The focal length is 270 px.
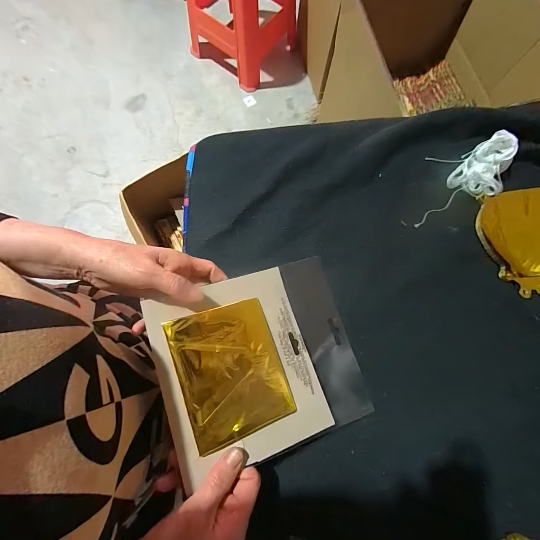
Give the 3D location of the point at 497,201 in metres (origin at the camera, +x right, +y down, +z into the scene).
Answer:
(0.317, -0.095, 0.377)

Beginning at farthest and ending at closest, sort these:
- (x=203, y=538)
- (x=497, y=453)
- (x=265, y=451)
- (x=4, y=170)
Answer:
(x=4, y=170) > (x=497, y=453) > (x=265, y=451) > (x=203, y=538)

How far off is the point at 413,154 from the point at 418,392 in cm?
32.0

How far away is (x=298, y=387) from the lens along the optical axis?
1.000 ft

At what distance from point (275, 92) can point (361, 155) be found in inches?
42.63

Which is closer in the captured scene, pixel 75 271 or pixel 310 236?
pixel 75 271

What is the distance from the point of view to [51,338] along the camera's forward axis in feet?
0.610

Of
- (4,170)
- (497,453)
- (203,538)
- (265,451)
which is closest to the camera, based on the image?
(203,538)

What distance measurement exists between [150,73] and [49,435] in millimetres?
1560

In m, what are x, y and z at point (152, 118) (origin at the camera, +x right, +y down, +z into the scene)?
(-0.514, -0.664, 1.184)

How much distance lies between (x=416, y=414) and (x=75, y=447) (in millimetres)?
342

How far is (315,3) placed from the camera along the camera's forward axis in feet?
3.490

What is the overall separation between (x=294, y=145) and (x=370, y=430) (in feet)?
1.271

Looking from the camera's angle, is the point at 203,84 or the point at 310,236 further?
the point at 203,84

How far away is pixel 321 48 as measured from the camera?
1.178 m

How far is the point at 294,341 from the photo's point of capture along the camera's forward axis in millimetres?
325

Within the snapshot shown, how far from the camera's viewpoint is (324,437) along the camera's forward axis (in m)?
0.324

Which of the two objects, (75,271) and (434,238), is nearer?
(75,271)

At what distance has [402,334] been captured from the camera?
1.121ft

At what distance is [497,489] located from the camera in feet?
0.985

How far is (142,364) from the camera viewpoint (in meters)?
0.302

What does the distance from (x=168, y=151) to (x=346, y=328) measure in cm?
114.8

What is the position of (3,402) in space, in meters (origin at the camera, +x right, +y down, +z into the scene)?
(-0.155, 0.077, 0.157)
